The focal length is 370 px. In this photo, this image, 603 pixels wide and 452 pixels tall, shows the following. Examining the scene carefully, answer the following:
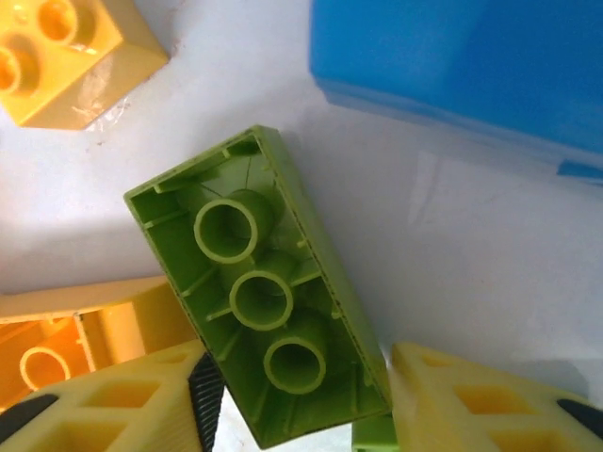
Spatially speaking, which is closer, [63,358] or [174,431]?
[174,431]

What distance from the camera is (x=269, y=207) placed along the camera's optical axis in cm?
8.7

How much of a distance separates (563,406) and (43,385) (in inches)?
4.42

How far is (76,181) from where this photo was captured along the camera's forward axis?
0.328ft

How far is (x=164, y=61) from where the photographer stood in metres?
0.09

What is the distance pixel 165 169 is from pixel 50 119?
27 millimetres

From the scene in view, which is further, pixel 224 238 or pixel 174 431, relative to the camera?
pixel 224 238

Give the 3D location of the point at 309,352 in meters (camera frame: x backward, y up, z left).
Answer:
(-0.092, -0.031, -0.002)

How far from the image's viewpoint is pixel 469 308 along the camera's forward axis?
0.09 m

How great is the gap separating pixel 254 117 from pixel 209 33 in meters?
0.02

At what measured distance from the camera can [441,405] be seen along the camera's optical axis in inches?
2.43

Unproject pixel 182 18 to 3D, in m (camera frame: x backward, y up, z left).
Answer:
(-0.087, 0.049, 0.028)

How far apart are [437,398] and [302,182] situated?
0.05 m

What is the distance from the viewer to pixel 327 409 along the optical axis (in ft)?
0.28

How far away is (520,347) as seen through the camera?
0.303 feet

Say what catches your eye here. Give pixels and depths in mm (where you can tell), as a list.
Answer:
- counter [452, 245]: 89 mm
- bin [452, 66]
- upturned green brick [259, 282]

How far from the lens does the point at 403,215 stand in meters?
0.09
